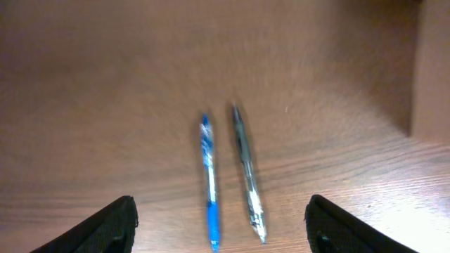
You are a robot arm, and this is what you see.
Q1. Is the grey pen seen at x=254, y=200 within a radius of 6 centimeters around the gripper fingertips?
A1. no

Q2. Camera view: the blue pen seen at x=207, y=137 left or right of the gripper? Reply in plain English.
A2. For alignment with the blue pen seen at x=207, y=137, the direction of travel is left.

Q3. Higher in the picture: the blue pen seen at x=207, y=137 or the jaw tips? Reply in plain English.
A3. In the picture, the blue pen seen at x=207, y=137 appears higher than the jaw tips.

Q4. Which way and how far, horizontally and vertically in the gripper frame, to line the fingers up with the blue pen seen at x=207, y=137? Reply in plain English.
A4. Aligning the claw with the blue pen seen at x=207, y=137 in the end effector's frame takes 0.7 inches left and 1.4 inches down.

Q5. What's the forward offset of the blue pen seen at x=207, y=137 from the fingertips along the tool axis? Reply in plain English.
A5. The approach-axis offset between the TCP and the blue pen seen at x=207, y=137 is 5.0 inches.

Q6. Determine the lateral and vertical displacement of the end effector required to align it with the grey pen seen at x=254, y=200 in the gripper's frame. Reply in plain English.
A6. To center the grey pen seen at x=254, y=200 on the tool axis, the gripper moves 1.1 inches right and 3.7 inches down.

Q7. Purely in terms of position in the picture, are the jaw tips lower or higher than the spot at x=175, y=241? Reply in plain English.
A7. In the picture, the jaw tips appear higher than the spot at x=175, y=241.

